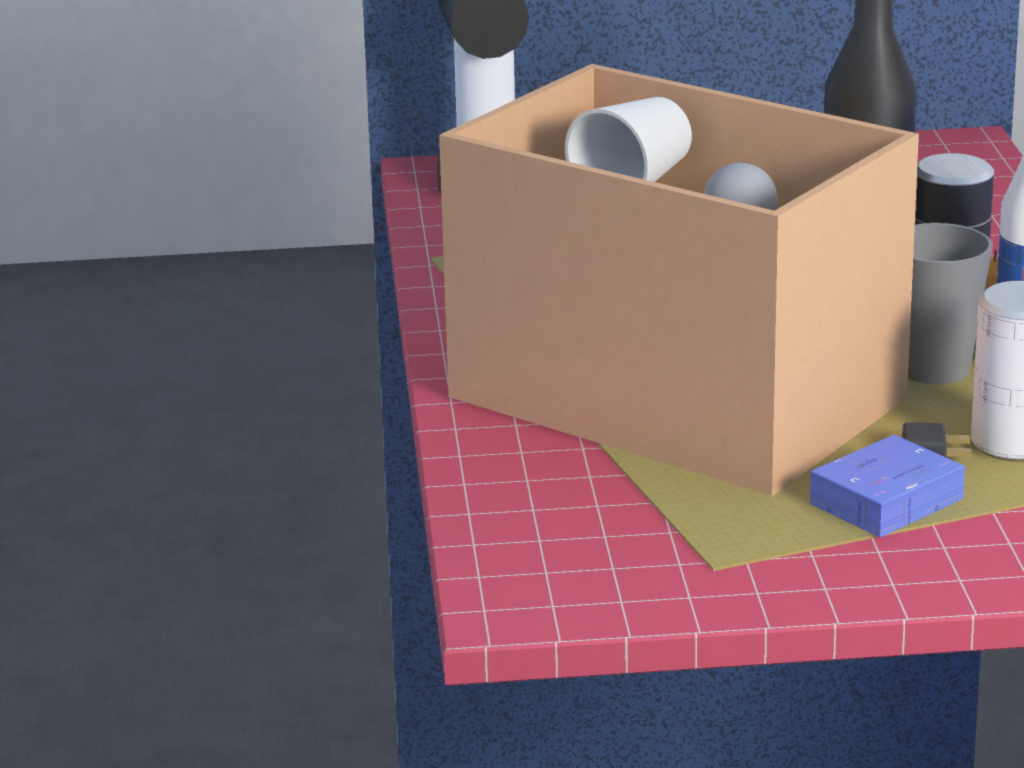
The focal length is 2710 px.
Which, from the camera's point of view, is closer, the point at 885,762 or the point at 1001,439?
the point at 1001,439

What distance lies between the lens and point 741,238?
1.91m

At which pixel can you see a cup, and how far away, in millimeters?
(630, 138), 2149 millimeters

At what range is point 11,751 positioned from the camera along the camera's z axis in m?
3.16

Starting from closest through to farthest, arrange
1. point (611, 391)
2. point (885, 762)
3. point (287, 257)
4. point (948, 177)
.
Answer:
1. point (611, 391)
2. point (948, 177)
3. point (885, 762)
4. point (287, 257)

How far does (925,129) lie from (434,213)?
0.52 meters

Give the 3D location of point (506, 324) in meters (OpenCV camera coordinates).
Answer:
(-0.004, -0.046, 2.080)

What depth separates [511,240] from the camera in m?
2.05

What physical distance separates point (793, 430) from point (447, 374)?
333mm

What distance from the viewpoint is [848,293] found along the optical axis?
2.00m

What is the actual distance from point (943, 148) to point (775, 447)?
756mm

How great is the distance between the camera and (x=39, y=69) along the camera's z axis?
437.2 cm

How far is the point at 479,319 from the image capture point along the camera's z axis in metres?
2.10

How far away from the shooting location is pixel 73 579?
11.588 feet

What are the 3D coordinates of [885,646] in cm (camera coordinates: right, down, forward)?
(25.2, 17.7, 182.6)

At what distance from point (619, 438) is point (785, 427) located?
14.2 cm

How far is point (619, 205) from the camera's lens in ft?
6.46

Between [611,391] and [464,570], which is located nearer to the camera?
[464,570]
